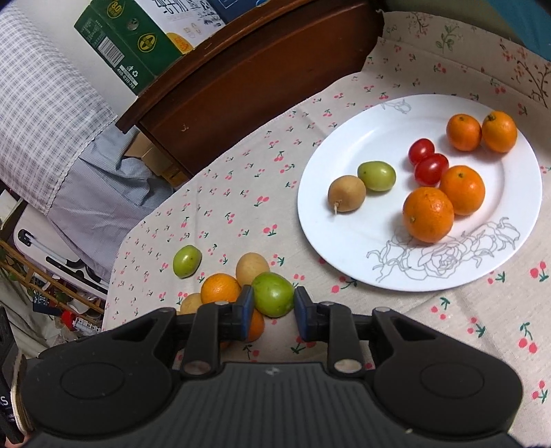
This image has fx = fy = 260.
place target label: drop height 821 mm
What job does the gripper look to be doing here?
moving small fruits onto a plate
Work out whether the white plate at [344, 144] or the green fruit at [272, 294] is the more distant one. Answer in a sentence.
Of the white plate at [344, 144] and the green fruit at [272, 294], the one with the larger depth is the white plate.
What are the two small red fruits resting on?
They're on the white plate.
Pixel [75, 112] is how far from the camera? Answer in a sentence.
Relative to the camera, pixel [75, 112] sits at a depth of 46.5 cm.
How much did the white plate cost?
Can't tell the plate's price from a photo.
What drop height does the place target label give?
The label gives a drop height of 821 mm.
